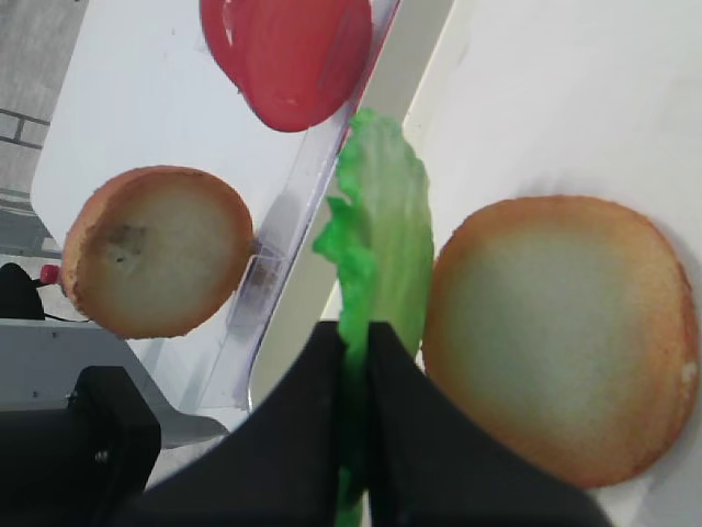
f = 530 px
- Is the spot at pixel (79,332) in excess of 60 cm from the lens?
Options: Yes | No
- Yes
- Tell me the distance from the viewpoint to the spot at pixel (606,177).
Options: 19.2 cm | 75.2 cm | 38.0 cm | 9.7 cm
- 19.2 cm
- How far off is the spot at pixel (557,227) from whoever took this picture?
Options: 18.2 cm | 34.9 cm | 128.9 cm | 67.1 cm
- 18.2 cm
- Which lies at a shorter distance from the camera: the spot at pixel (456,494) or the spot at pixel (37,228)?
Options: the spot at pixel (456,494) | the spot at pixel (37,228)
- the spot at pixel (456,494)
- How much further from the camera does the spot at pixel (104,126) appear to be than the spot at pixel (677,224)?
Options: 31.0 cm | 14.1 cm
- 31.0 cm
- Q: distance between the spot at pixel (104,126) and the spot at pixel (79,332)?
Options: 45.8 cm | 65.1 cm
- 45.8 cm
